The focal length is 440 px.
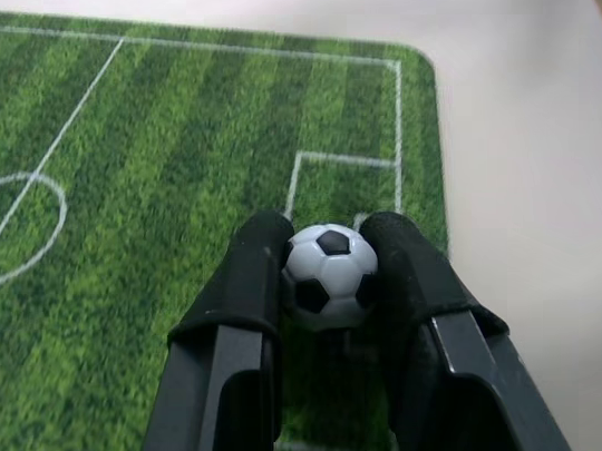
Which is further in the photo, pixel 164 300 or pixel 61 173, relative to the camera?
pixel 61 173

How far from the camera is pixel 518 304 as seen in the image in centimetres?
10.8

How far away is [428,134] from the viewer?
5.56 inches

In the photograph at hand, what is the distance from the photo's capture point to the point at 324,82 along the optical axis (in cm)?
15.9

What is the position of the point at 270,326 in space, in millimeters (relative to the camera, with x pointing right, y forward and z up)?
(-4, 63, -14)

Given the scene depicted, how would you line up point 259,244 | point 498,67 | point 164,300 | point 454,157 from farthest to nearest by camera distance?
point 498,67
point 454,157
point 164,300
point 259,244

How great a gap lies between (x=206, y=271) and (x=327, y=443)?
0.165ft

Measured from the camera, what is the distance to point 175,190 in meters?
0.130

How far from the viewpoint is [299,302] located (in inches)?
3.31

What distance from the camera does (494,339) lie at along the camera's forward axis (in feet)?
0.211

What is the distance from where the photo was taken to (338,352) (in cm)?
9.2

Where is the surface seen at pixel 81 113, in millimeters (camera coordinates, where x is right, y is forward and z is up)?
(-78, 154, 40)

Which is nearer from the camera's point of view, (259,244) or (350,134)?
(259,244)

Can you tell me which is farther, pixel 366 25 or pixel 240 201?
pixel 366 25

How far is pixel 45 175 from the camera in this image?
0.136 m

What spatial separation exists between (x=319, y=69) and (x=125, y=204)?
86mm

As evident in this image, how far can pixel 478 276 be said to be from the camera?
0.111 meters

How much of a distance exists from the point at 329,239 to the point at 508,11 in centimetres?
16.3

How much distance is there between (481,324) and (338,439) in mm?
40

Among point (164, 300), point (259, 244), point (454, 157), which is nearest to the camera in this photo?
point (259, 244)

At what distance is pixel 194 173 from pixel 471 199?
0.082 meters

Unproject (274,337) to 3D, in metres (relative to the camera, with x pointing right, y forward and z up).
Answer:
(-0.004, 0.063, -0.016)
